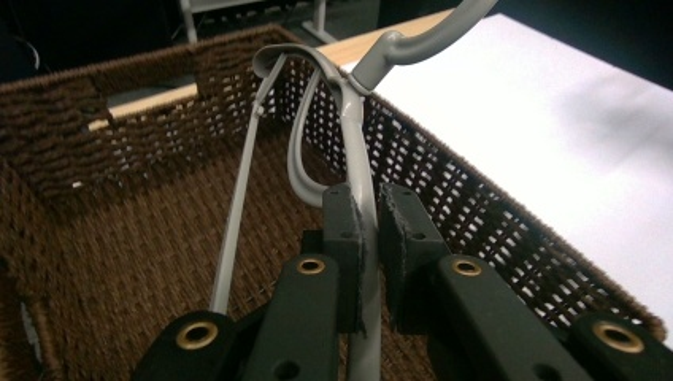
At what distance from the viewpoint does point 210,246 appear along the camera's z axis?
305 mm

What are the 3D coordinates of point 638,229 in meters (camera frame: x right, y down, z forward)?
(0.340, 0.043, 0.385)

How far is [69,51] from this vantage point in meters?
1.29

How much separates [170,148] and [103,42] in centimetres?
129.6

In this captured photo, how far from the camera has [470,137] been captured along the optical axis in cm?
46.3

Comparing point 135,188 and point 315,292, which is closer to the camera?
point 315,292

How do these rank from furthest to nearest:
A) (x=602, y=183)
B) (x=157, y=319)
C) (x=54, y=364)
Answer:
(x=602, y=183) > (x=157, y=319) > (x=54, y=364)

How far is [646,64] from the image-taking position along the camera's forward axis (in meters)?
0.67

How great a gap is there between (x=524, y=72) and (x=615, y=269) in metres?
0.38

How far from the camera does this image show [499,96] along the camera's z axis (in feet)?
1.75

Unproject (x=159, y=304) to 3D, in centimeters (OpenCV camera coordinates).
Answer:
(-13.9, 8.9, 26.9)

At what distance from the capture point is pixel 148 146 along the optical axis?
342mm

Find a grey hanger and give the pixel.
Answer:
(357, 150)

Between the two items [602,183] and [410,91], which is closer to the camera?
[602,183]

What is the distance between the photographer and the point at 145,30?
4.384ft

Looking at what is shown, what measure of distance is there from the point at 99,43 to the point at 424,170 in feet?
5.00

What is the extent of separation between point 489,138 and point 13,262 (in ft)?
1.60

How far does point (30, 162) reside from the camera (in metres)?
0.28
